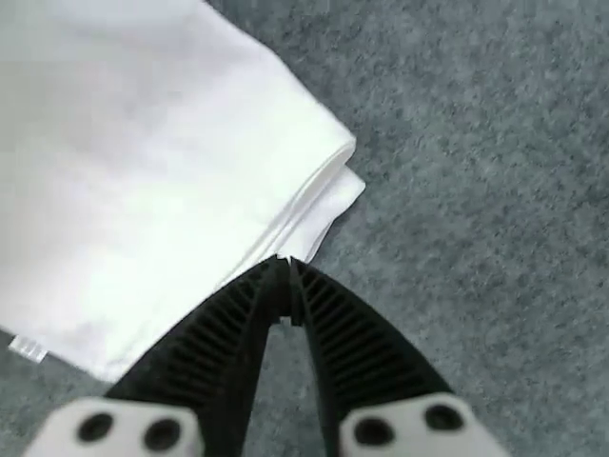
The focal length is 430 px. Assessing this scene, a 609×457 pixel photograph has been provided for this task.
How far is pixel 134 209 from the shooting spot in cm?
18.5

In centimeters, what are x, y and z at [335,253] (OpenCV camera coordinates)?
(1.7, 1.5, 20.1)

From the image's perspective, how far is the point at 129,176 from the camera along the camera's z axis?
0.596ft

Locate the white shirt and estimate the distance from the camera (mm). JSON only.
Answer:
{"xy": [144, 171], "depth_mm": 182}

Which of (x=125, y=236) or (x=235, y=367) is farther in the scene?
(x=125, y=236)

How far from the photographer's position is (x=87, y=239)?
186 mm

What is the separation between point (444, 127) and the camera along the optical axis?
7.42 inches

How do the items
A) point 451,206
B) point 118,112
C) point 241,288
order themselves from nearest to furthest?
point 241,288
point 118,112
point 451,206

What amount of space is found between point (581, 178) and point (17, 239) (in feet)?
0.830

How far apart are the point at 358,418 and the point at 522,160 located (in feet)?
0.539

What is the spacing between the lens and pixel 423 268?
8.15 inches

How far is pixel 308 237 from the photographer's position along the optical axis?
19.0 cm

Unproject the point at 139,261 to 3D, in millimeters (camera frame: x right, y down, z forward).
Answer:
(-70, 17, 191)

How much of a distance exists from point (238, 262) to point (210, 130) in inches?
2.24

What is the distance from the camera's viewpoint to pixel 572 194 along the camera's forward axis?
20.3 cm

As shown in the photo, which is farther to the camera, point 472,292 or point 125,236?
point 472,292

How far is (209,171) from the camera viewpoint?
18.4cm

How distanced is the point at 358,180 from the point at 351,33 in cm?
5.9
